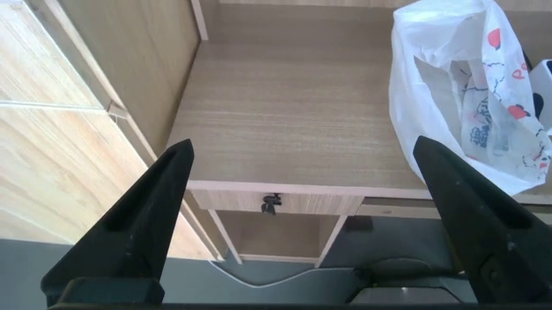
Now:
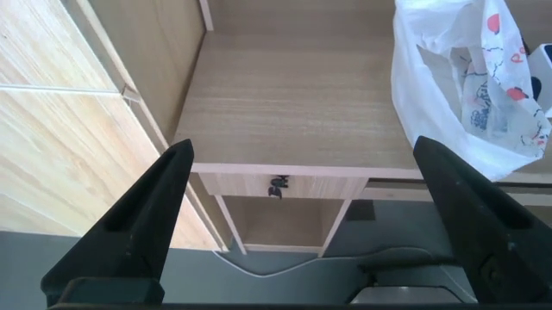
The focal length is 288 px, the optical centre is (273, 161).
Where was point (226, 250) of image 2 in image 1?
[221, 259]
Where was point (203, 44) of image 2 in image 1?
[198, 54]
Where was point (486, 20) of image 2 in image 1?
[486, 34]
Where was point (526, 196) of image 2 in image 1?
hidden
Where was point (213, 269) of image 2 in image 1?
[208, 279]
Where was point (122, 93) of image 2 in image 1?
[108, 110]
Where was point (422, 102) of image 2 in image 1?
[420, 120]
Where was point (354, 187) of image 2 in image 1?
[350, 204]
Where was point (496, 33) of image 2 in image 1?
[497, 48]
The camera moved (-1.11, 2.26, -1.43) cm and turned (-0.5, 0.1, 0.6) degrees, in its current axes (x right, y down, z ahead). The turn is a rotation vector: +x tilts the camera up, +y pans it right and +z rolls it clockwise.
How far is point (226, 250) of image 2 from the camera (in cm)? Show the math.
Same point in image 1: (221, 259)
Lens distortion: small
With the camera's turn undone = (221, 259) rotated by (0.5, -0.1, -0.6) degrees = (222, 257)
Parallax in y = 257 − 250 = 7 px, too small to triangulate
Estimated depth ≈ 104.1 cm
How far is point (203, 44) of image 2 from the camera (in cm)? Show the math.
Same point in image 1: (198, 54)
Lens distortion: small
With the camera's turn undone = (198, 54) rotated by (0.5, -0.1, -0.6) degrees = (196, 52)
Parallax in y = 52 − 44 = 8 px, too small to triangulate
Estimated depth ≈ 57.7 cm
